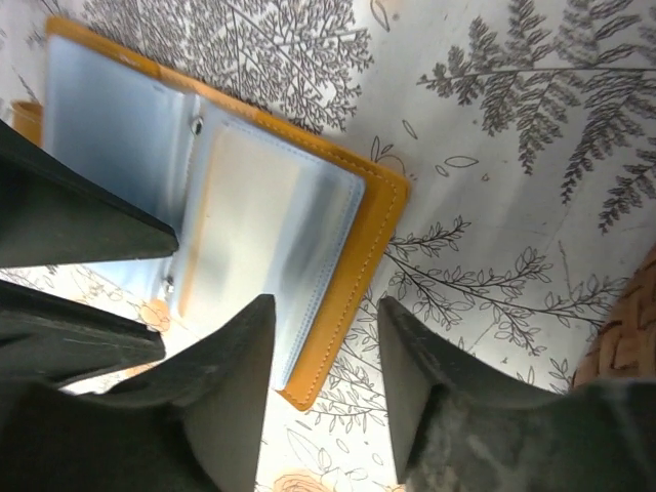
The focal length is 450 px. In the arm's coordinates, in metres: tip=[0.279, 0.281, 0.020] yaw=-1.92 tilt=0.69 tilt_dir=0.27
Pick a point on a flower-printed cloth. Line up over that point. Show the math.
Flower-printed cloth: pixel (548, 108)
Going straight down, the gripper lands at: (341, 290)
Offset right in the image ≈ 0.059 m
Offset up in the image ≈ 0.063 m
Image right, in the arm's axes = (cos(yaw), sin(yaw)) = (cos(-1.92), sin(-1.92)) = (-0.342, -0.940)
Image up, in the arm's axes = (-sin(yaw), cos(yaw)) = (0.940, -0.342)
Move = offset right × image right + offset up × image up = 0.059 × (-0.342, -0.940) + 0.063 × (0.940, -0.342) = (0.039, -0.077) m
New position = tip + move = (0.279, 0.281) + (0.039, -0.077) = (0.318, 0.204) m
Length of the move = √(0.039² + (-0.077)²) = 0.086 m
Lined up before moving (within 0.02 m)? 0.086 ≥ 0.02, so no
